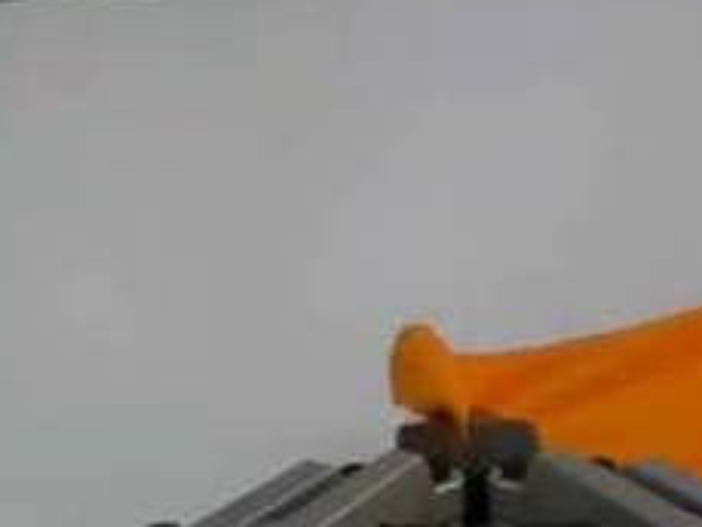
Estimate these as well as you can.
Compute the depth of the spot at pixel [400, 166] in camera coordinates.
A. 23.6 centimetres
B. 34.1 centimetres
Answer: B
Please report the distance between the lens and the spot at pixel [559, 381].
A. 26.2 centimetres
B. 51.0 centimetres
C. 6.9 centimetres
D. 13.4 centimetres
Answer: A
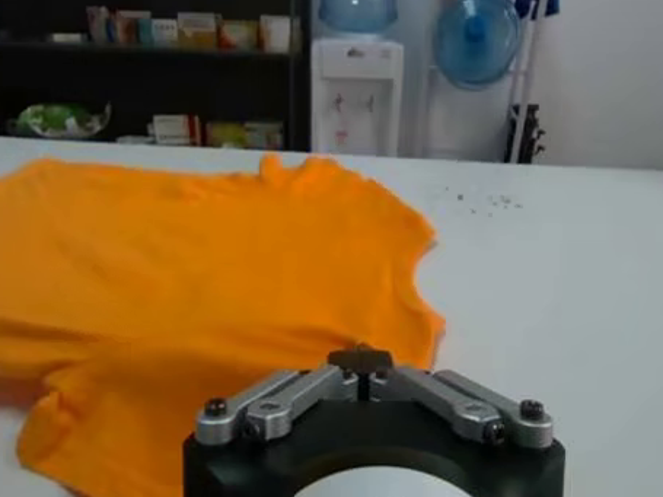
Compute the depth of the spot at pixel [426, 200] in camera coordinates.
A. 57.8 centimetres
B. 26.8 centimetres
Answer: A
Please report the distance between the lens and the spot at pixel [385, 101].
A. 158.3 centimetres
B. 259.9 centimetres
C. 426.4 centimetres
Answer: A
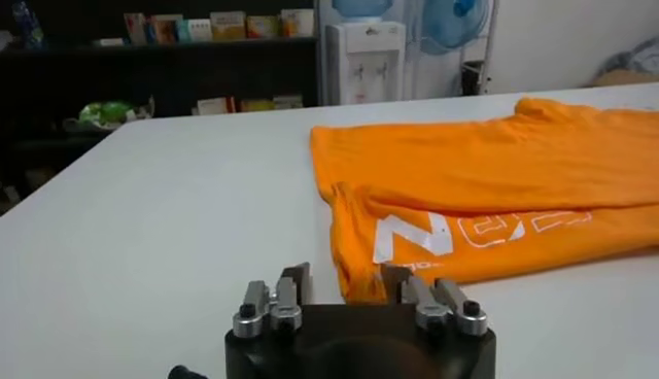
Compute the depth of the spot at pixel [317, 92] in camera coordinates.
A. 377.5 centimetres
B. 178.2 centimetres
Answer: B
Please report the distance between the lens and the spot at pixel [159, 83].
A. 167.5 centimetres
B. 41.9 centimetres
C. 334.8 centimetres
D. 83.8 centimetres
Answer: A
